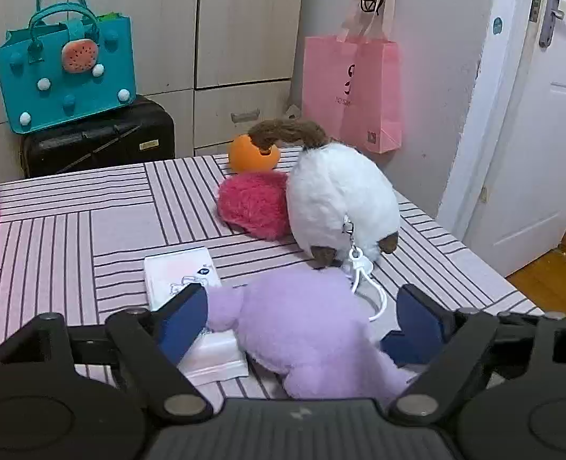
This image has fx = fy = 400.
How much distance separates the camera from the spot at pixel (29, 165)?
689 mm
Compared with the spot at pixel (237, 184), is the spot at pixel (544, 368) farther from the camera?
No
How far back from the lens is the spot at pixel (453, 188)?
853 mm
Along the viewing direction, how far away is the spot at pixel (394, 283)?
268 mm
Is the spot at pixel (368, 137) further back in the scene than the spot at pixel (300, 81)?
No
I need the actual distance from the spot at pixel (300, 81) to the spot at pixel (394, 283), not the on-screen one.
1058 mm
